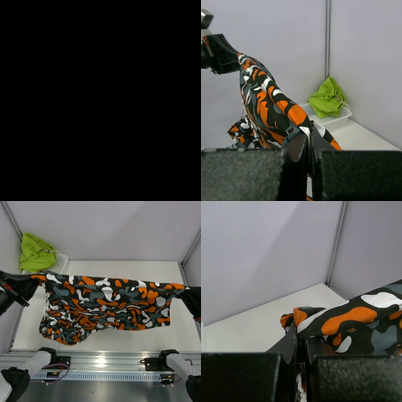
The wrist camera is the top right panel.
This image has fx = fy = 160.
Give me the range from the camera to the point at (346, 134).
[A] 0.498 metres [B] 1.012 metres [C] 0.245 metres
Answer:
B
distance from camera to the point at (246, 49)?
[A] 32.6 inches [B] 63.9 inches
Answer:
A
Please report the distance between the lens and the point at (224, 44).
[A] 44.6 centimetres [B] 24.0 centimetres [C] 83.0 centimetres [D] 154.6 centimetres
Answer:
A
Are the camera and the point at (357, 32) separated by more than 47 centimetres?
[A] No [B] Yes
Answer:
B
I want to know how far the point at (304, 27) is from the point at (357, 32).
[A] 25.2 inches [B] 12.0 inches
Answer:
B
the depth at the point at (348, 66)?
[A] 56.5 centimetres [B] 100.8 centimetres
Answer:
B
